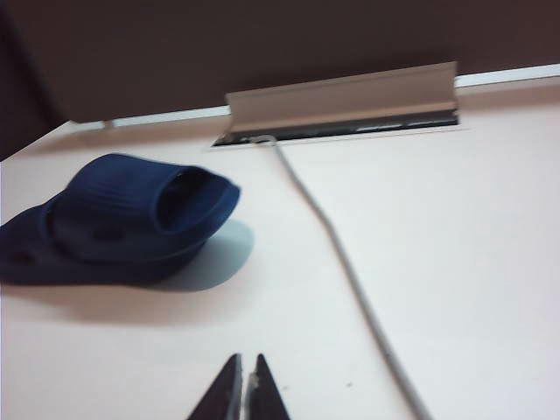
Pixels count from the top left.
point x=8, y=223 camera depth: 16.8 inches.
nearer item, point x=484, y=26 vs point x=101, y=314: Point x=101, y=314.
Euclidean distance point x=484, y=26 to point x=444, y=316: 18.3 inches.
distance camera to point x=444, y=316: 11.0 inches.
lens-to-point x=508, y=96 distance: 22.1 inches.
